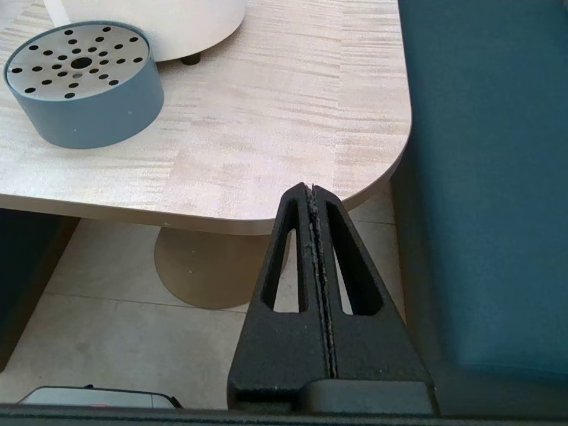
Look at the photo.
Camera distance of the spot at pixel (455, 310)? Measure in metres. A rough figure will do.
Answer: That's 0.57 m.
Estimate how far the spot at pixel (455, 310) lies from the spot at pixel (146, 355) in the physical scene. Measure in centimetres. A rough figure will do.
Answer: ~75 cm
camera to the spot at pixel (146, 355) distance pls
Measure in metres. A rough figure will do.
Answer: Roughly 0.94 m.
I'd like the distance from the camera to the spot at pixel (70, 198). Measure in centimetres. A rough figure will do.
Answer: The depth is 29 cm.
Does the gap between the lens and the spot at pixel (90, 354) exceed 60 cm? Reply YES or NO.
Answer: YES
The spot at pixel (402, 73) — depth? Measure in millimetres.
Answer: 385 mm from the camera.
